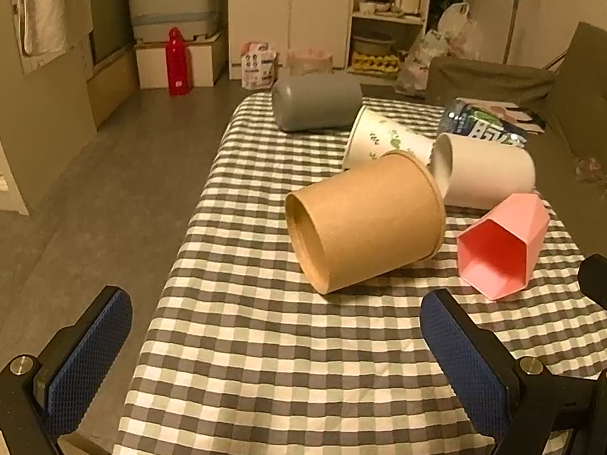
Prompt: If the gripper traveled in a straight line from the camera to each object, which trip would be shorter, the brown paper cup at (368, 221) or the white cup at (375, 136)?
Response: the brown paper cup

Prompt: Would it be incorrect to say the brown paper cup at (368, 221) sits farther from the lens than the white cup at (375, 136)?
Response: yes

